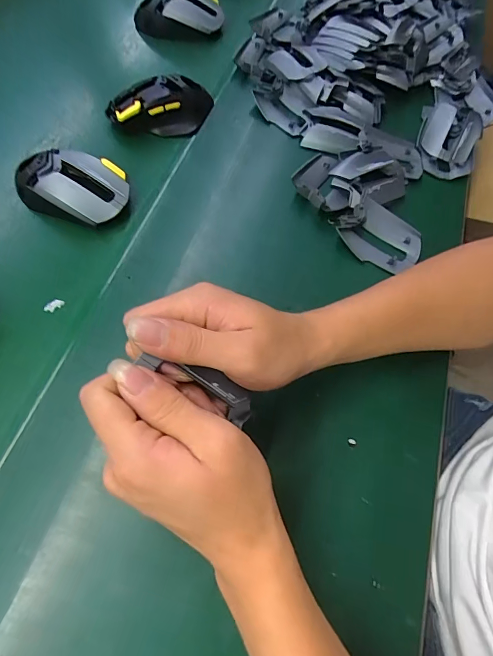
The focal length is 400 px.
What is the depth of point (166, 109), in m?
0.426
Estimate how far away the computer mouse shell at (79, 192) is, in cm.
38.2
